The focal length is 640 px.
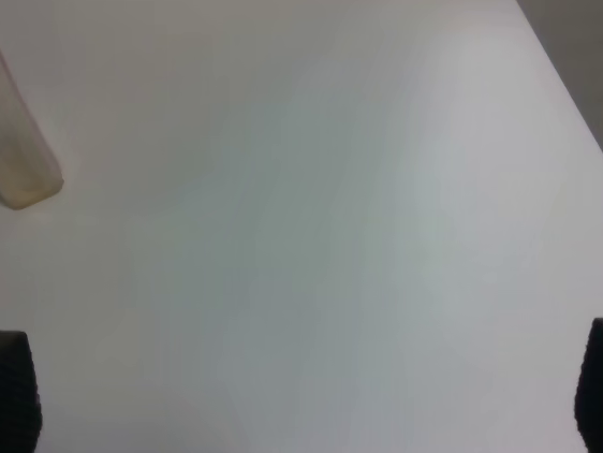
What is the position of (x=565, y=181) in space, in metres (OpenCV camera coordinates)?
(0.203, -0.034, 0.506)

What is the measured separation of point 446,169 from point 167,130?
0.763ft

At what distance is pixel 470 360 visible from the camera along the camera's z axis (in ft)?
1.359

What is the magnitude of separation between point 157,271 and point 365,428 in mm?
180

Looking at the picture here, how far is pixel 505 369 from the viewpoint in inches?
16.17

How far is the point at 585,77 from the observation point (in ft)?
5.028

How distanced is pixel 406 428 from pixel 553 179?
0.779 ft

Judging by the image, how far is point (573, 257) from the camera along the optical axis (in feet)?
1.519

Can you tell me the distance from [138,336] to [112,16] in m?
0.368

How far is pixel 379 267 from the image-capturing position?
458 mm

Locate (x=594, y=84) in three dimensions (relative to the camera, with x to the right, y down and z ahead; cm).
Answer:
(67.4, -32.7, 151.6)

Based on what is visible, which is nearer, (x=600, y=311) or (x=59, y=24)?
(x=600, y=311)

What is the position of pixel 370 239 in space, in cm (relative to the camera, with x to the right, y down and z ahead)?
(5.1, 1.0, 47.3)

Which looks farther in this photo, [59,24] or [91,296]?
[59,24]

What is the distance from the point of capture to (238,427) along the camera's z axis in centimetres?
38.8

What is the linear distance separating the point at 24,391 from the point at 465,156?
456mm

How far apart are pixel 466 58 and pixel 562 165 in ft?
0.476

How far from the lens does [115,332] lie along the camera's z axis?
42.7 cm

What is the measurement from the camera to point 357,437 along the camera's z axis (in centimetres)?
38.4

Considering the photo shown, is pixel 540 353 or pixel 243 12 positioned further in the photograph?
pixel 243 12

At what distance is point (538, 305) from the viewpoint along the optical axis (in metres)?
0.439
